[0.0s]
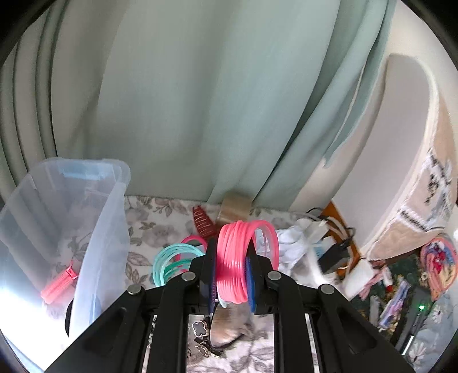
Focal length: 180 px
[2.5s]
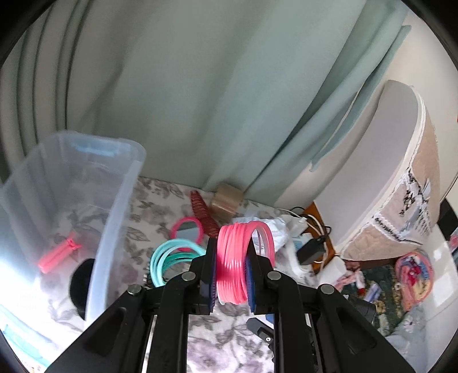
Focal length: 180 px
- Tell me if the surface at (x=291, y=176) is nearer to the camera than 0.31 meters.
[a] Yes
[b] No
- [b]
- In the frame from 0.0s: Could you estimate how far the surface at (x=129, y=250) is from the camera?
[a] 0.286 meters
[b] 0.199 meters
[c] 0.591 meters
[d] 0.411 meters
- [a]
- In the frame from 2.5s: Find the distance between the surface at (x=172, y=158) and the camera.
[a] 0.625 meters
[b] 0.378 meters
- [b]
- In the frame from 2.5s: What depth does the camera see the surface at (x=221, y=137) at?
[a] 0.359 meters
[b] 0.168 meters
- [a]
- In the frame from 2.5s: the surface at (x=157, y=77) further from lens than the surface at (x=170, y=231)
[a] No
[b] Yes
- [a]
